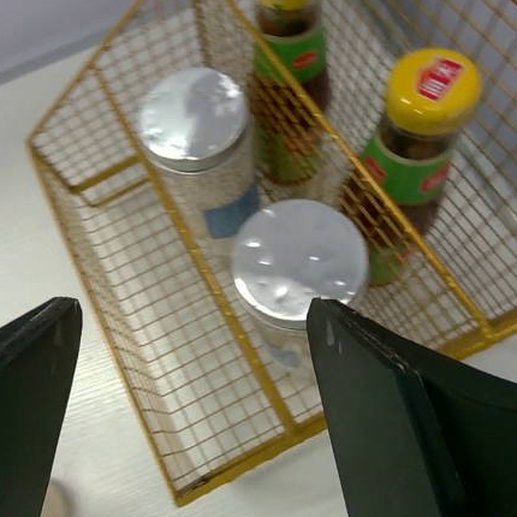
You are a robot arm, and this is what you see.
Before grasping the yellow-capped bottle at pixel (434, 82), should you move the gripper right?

yes

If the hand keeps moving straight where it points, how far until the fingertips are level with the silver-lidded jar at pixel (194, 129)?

114 millimeters

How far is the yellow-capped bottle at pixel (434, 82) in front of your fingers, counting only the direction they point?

76 millimeters

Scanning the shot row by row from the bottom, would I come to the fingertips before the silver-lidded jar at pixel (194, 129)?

yes

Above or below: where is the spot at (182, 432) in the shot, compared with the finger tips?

below

